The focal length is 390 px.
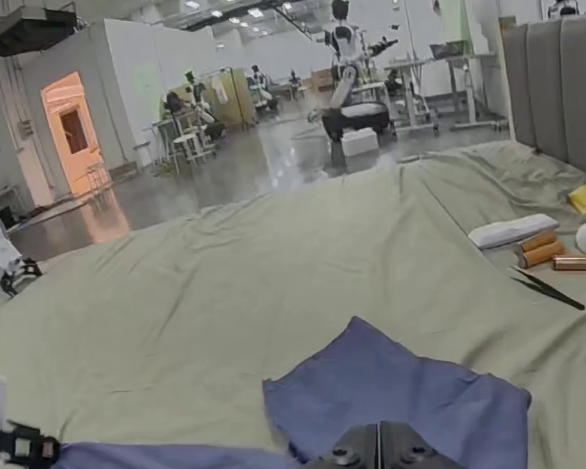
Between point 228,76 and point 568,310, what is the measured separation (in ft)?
24.156

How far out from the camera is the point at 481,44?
316.1cm

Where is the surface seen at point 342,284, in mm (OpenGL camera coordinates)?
(74, -76, -594)

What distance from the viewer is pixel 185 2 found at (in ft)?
22.788

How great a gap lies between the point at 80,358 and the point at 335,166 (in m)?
3.012

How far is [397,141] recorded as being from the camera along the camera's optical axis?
12.077 ft

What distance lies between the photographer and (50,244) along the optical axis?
4.354 metres

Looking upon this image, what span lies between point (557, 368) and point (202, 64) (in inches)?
313.99

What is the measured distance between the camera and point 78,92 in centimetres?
672.4

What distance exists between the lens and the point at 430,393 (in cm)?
33.7

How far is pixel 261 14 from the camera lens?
22.635 feet

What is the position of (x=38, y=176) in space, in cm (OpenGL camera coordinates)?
(-500.2, 114.6, -676.7)

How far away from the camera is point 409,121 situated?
3914 mm

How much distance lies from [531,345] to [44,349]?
84.5 cm

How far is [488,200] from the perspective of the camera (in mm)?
707

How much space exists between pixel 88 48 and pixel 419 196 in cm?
770.4

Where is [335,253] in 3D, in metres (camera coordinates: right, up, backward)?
(0.074, -0.033, -0.701)

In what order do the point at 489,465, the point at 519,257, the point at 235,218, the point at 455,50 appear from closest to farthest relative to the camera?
the point at 489,465 < the point at 519,257 < the point at 235,218 < the point at 455,50

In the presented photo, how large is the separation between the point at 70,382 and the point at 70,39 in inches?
315.63

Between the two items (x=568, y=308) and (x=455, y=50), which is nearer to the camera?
(x=568, y=308)

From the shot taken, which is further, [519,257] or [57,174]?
[57,174]

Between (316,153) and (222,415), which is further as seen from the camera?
(316,153)

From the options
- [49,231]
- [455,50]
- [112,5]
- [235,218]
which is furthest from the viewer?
[112,5]
